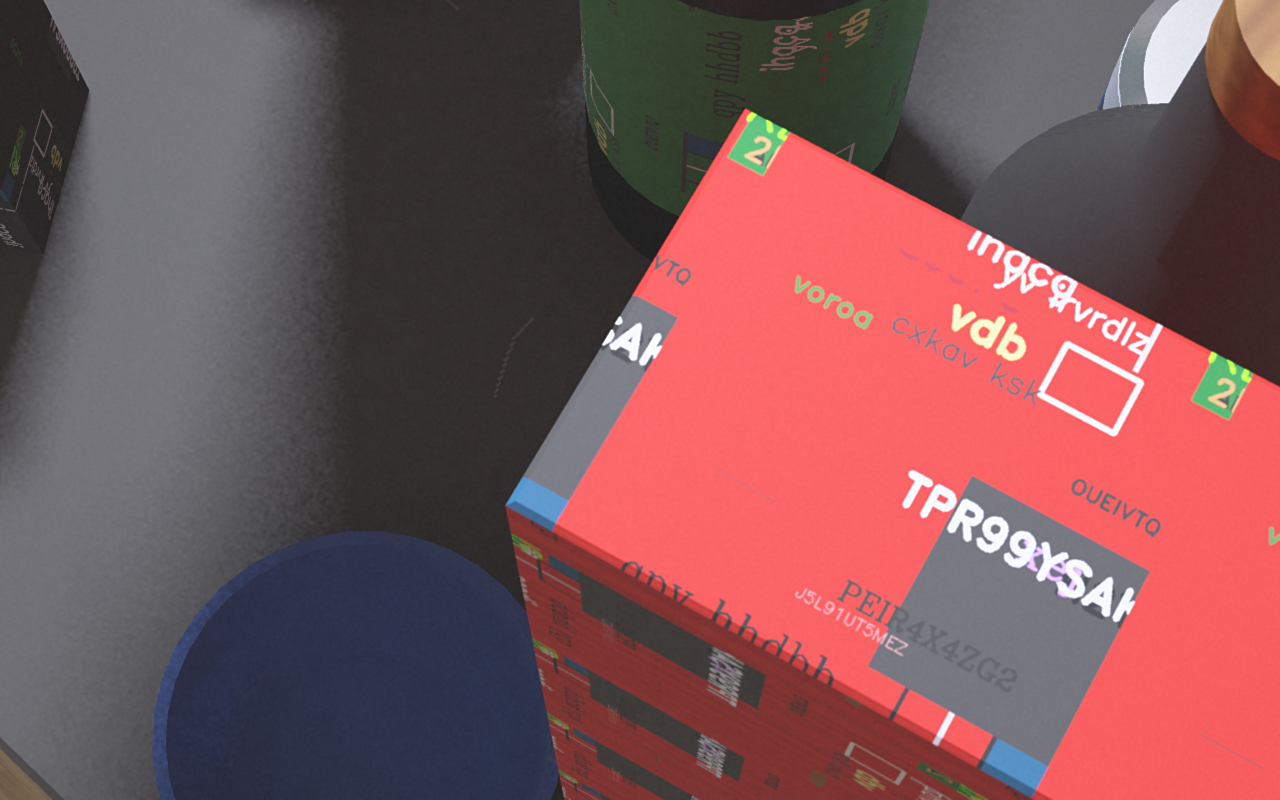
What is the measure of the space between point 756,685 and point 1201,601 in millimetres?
50

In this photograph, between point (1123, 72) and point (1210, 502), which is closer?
point (1210, 502)

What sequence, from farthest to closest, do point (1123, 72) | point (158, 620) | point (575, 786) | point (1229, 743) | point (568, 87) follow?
point (568, 87)
point (158, 620)
point (1123, 72)
point (575, 786)
point (1229, 743)

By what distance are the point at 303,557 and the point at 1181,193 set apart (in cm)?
27.2

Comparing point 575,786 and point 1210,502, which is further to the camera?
point 575,786

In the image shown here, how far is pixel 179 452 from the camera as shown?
1.978ft

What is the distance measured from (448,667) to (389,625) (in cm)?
1.7

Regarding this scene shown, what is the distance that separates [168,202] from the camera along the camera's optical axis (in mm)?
622

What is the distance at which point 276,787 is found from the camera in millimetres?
575

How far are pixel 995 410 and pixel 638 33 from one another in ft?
0.82

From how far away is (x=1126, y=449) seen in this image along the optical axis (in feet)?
0.86

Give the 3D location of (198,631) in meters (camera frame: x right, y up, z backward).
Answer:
(-0.099, -0.052, -0.556)

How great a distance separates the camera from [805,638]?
0.845 feet

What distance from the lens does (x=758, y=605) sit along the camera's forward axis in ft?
0.85

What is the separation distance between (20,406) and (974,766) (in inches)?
15.73

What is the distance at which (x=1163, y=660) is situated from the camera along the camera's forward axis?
0.26 metres

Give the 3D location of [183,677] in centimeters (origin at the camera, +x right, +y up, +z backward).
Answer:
(-10.2, -6.2, -55.6)

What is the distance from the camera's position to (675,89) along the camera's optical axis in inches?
20.18

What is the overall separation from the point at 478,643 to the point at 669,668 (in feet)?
0.93

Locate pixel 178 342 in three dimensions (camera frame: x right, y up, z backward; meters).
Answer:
(-0.114, 0.014, -0.611)

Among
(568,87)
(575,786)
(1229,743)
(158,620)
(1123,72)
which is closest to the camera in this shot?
(1229,743)

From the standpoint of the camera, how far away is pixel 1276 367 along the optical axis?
1.237 ft
